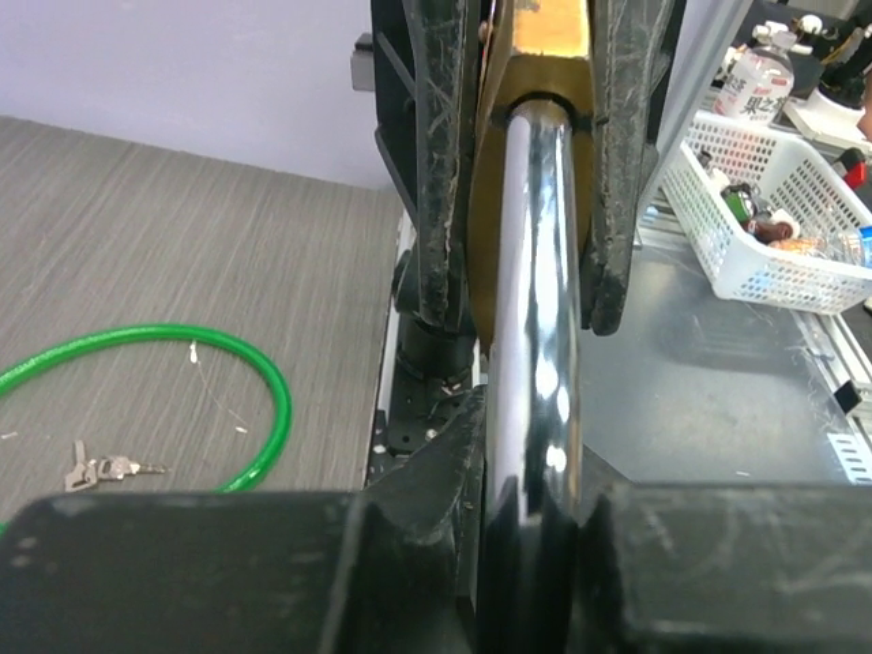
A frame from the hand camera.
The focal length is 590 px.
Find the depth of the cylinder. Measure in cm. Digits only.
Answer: 5.9
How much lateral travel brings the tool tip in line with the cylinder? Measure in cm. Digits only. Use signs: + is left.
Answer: -0.4
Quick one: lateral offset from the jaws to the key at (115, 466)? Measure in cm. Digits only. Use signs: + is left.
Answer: 27.3
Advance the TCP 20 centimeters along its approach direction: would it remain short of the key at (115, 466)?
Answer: No
